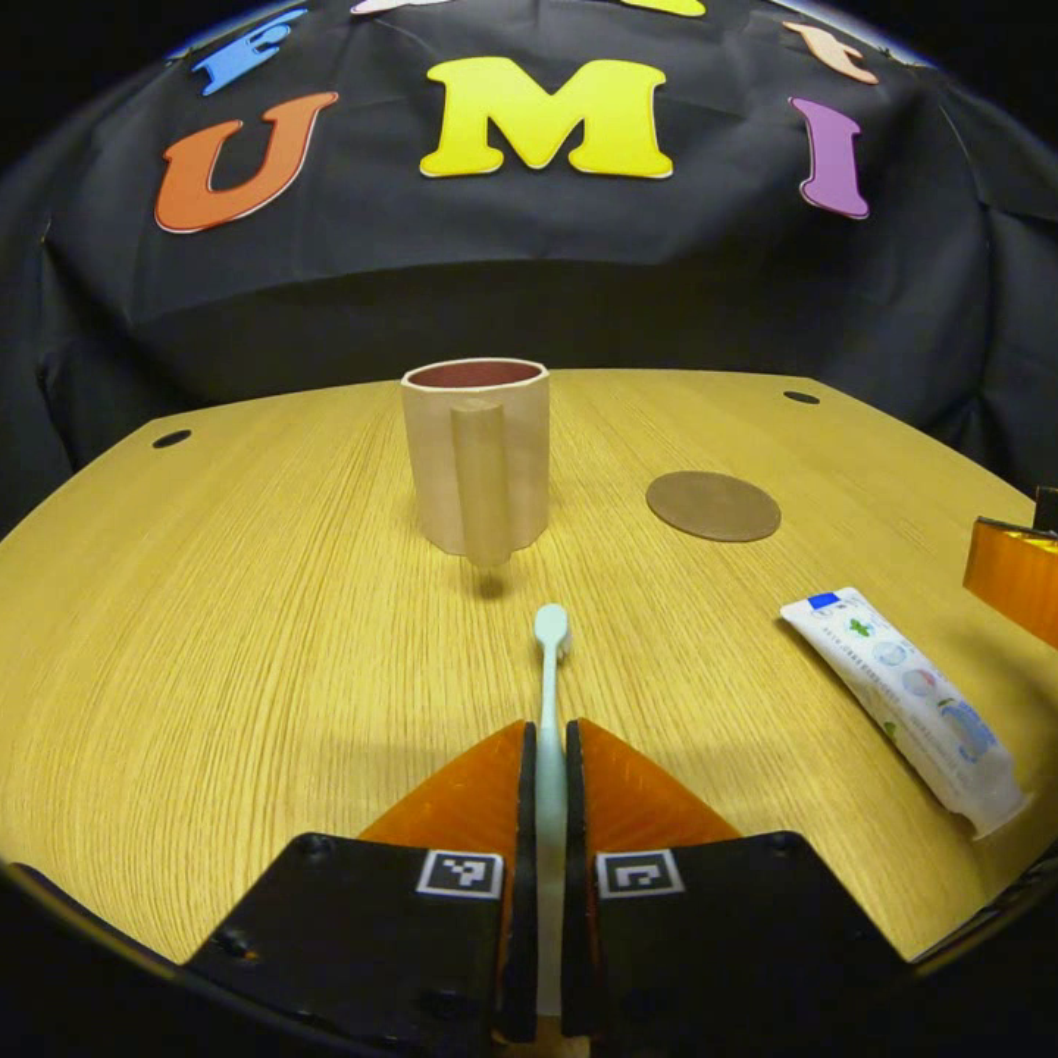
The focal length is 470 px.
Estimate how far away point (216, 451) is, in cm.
37.8
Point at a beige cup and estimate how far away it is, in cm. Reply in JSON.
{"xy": [473, 398], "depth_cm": 19.0}
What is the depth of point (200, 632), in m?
0.184
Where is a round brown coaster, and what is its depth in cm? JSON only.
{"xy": [701, 501], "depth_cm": 29.7}
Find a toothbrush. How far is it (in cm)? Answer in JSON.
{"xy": [551, 619], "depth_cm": 18.9}
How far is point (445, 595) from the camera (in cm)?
22.2
